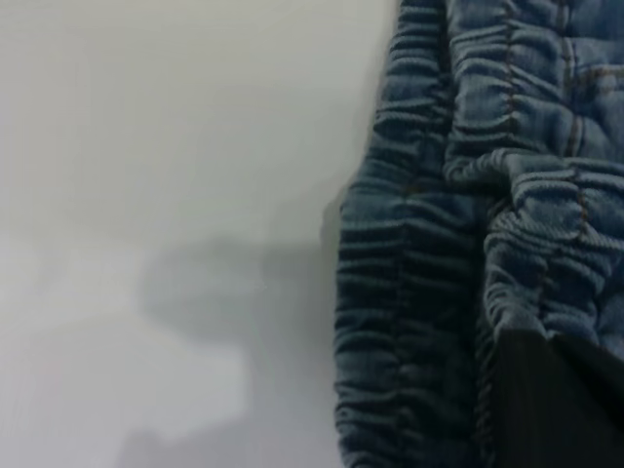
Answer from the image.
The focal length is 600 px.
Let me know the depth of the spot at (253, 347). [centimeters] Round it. 19
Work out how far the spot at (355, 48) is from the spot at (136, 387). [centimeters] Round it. 13
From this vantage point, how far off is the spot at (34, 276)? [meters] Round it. 0.19
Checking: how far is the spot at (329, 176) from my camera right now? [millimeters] 201
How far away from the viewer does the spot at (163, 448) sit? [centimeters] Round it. 19
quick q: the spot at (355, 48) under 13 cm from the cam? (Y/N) N
